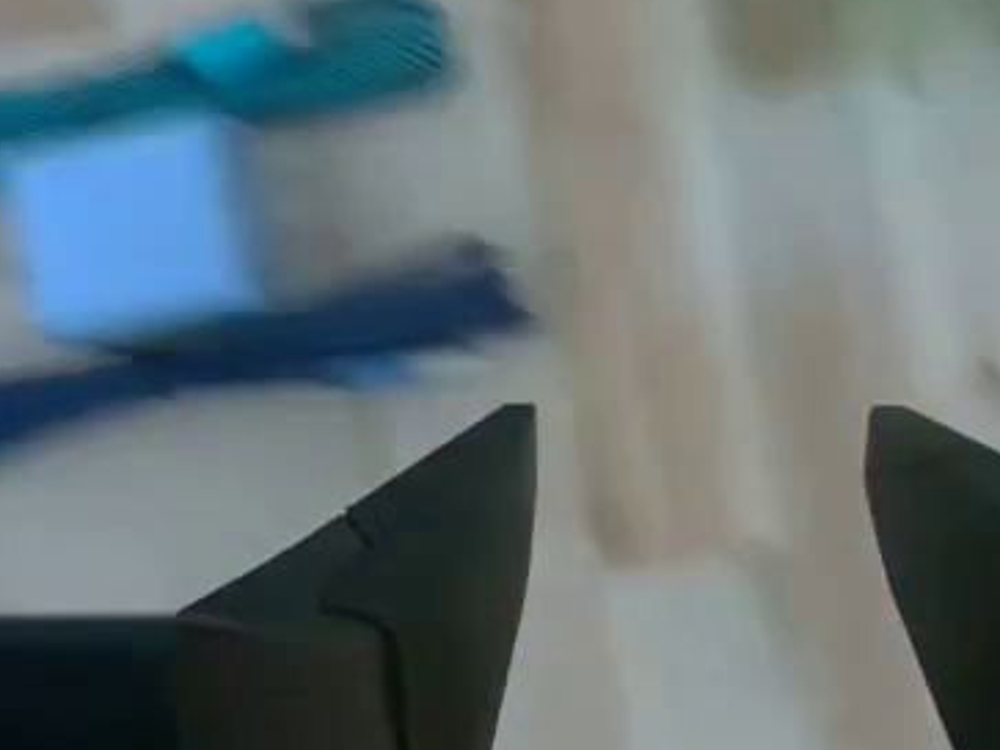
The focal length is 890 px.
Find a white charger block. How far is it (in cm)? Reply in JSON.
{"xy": [130, 199], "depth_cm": 17.8}
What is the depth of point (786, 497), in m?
0.21
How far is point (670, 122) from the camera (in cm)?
21.1
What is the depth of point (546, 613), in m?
0.21
